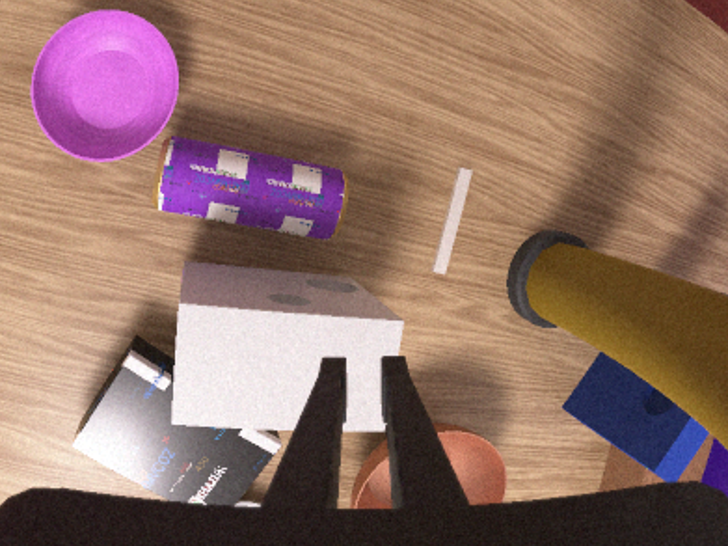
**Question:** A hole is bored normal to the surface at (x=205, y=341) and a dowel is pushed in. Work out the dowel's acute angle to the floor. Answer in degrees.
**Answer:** 90

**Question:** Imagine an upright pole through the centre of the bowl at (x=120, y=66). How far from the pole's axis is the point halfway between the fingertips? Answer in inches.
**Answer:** 6.6

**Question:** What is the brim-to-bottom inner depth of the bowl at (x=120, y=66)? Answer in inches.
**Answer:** 1.1

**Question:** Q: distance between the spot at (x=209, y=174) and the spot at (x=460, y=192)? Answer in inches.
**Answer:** 8.3

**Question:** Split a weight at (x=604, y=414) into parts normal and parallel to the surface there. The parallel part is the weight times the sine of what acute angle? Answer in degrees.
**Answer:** 90

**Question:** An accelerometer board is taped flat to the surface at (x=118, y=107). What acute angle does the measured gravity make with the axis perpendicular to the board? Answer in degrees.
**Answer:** 0

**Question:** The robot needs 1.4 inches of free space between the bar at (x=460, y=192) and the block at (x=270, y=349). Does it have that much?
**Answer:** Yes

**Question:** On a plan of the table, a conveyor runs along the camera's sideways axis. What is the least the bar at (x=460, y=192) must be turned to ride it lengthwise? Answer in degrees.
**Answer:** 75

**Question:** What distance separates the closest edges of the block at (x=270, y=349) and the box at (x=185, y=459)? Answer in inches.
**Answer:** 0.2

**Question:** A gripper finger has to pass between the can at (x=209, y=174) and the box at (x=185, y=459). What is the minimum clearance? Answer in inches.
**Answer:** 4.0

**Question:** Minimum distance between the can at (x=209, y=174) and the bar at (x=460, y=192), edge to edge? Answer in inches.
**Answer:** 3.9

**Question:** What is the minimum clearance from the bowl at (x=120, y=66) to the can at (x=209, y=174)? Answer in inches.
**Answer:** 0.2

